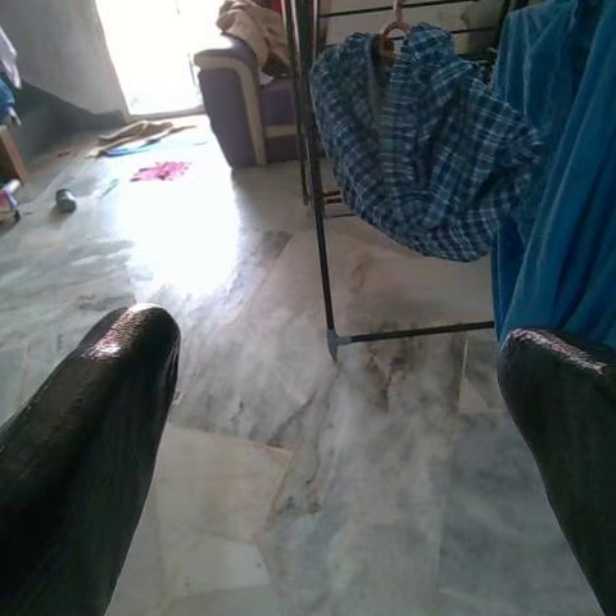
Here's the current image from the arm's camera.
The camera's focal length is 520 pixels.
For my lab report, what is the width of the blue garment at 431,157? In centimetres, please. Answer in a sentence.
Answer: The true width of the blue garment at 431,157 is 28.3 centimetres.
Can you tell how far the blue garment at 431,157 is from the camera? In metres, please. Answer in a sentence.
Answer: From the lens, the blue garment at 431,157 is about 0.579 metres away.
